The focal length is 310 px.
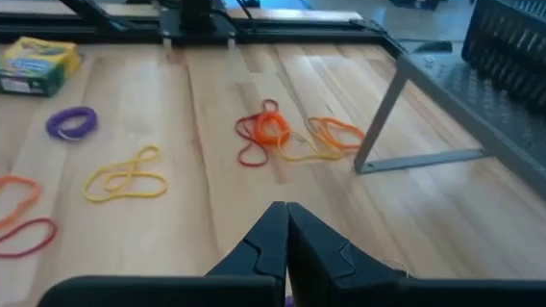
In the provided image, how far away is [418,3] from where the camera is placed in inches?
149.87

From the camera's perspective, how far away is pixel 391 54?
61.3cm

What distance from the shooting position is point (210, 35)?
1.704 ft

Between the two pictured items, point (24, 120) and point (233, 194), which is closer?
point (233, 194)

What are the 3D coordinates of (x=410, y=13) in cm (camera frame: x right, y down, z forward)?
(157.0, -158.9, 362.6)

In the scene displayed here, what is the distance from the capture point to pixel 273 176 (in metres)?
0.333

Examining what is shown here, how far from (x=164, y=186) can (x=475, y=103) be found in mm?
270

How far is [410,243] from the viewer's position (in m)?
0.296

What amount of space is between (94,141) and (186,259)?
0.588 ft

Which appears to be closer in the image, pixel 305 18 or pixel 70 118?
pixel 70 118

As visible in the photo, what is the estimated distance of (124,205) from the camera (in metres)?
0.279

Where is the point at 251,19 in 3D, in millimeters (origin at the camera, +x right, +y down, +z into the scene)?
(-42, -253, 592)

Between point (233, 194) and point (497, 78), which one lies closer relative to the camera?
point (497, 78)

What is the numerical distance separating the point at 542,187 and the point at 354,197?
6.54 inches

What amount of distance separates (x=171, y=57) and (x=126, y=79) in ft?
0.299

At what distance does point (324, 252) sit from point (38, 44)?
1.687 feet

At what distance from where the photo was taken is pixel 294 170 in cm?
34.4

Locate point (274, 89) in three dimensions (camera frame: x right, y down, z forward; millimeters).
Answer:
(1, -93, 462)

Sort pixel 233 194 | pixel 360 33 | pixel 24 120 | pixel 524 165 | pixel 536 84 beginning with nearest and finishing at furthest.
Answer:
pixel 524 165
pixel 536 84
pixel 233 194
pixel 24 120
pixel 360 33

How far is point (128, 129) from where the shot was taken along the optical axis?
0.355m

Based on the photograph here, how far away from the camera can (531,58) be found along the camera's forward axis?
8.43 inches

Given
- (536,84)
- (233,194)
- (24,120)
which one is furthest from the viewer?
(24,120)

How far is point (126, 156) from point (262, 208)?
0.155 metres
